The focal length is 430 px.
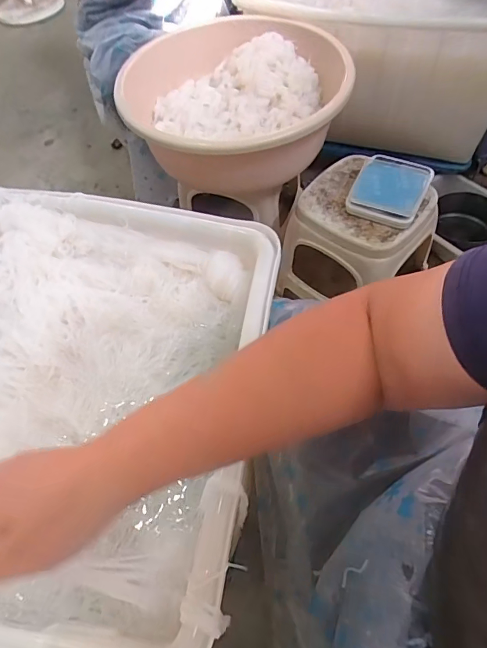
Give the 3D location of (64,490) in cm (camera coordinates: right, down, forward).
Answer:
(-10.3, 9.5, 24.7)

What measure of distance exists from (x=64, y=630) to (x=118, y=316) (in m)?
0.330

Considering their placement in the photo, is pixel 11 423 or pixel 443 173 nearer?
pixel 11 423

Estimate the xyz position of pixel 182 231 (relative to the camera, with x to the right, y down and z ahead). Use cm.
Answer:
(-8.5, -13.0, 59.6)

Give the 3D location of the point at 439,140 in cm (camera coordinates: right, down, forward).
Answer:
(53.7, -50.6, 117.5)

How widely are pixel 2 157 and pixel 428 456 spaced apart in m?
1.578

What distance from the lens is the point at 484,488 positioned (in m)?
0.224

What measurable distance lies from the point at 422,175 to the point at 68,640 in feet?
2.908

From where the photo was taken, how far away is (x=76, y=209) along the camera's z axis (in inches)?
24.79

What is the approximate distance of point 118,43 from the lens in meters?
0.960

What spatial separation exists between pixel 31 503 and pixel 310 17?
3.396ft

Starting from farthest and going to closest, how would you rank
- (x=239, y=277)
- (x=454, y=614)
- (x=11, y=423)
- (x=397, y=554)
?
1. (x=239, y=277)
2. (x=11, y=423)
3. (x=397, y=554)
4. (x=454, y=614)

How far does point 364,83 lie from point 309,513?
89.7cm

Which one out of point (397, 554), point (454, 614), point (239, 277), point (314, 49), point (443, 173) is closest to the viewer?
point (454, 614)

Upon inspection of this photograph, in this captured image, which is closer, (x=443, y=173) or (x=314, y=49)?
(x=314, y=49)

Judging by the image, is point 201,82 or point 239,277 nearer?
point 239,277

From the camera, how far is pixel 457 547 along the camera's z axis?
0.238 metres

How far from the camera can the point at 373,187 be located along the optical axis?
0.791 m

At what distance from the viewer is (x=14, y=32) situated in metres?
1.967

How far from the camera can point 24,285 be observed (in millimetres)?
551

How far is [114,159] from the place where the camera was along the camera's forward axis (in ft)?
4.485

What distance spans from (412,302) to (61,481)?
0.241 metres

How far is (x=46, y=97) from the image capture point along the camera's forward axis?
4.982ft
